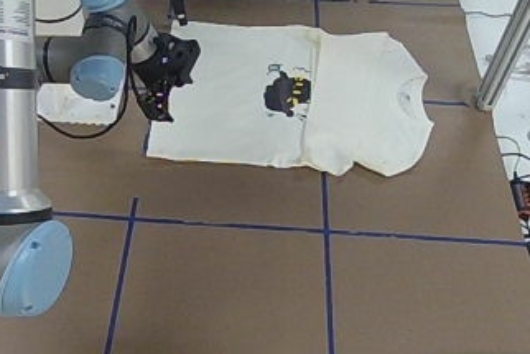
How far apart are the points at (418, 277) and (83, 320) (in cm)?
64.5
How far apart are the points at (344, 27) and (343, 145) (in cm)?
46.4
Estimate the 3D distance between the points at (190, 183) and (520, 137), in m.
0.872
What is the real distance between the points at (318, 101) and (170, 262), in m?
0.566
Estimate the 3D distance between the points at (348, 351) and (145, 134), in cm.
66.9
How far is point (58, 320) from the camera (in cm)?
111.7
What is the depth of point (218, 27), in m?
1.627
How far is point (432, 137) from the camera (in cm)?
138.9
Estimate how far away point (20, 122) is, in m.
0.675
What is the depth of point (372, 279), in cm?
117.6
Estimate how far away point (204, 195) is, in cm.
128.8
